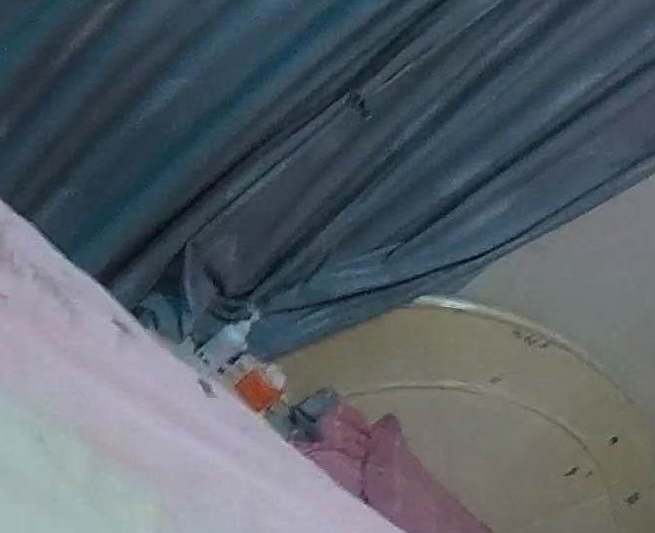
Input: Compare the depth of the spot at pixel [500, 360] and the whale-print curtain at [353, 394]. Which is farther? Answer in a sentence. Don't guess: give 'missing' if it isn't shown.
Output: missing
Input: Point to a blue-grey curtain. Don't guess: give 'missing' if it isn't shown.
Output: [386, 10]
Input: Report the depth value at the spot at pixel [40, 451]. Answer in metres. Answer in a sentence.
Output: It's roughly 0.4 meters from the lens.
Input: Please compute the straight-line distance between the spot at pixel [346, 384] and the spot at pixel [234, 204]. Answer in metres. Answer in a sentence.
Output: That's roughly 0.6 meters.
